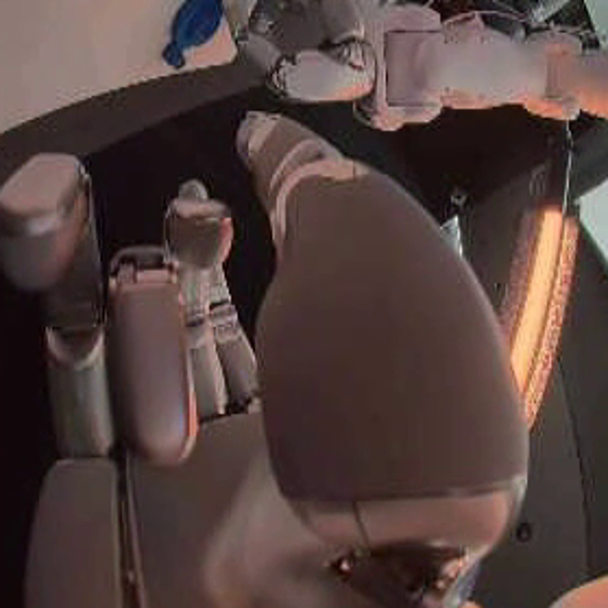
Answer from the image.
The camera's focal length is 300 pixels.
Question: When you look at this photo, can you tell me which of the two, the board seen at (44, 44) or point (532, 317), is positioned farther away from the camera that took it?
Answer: point (532, 317)

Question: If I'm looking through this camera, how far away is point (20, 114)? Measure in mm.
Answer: 133

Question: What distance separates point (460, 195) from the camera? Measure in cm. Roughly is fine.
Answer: 270

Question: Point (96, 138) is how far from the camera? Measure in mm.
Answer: 259

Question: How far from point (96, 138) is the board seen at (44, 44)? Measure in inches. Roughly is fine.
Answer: 7

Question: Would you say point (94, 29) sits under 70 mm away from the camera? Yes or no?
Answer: No

